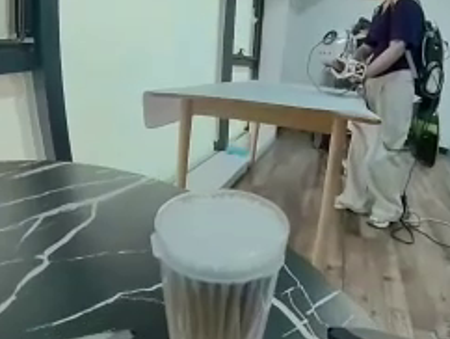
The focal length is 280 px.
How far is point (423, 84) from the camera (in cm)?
122.4
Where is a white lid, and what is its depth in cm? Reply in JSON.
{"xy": [227, 233], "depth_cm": 10.8}
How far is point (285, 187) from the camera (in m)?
2.197
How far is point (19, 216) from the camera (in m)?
0.237
